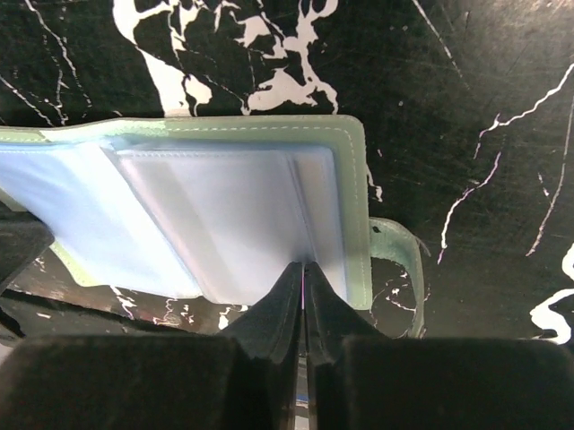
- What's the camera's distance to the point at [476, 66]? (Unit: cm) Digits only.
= 8.5
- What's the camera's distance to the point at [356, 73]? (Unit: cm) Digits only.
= 9.4
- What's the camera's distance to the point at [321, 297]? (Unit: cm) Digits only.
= 10.3
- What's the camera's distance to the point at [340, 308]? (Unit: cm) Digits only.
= 9.5
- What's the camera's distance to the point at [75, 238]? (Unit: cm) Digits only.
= 18.2
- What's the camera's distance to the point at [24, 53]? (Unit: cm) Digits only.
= 11.3
